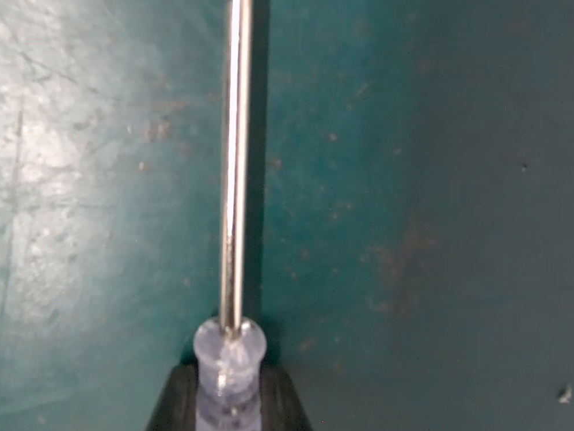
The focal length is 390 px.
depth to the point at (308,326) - 11 cm
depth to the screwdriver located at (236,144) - 9 cm
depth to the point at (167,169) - 9 cm
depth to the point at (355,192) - 10 cm
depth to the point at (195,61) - 8 cm
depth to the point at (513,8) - 9 cm
